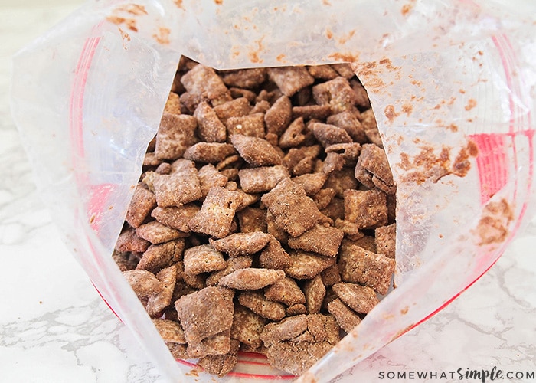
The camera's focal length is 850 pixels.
- Let me know the length of the chex cereal piece at x=251, y=278. No need to be exact.
- 1 inch
- The chex cereal piece at x=251, y=278 is how far from the camera? No need to be exact.
- 12 inches
